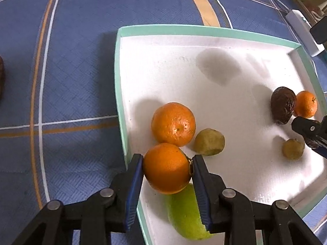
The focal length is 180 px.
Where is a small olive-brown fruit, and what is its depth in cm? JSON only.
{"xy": [209, 142], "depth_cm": 14.3}
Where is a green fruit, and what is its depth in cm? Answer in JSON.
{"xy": [186, 213], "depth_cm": 11.3}
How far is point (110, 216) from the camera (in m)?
0.064
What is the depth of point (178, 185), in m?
0.107
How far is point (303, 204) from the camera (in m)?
0.157
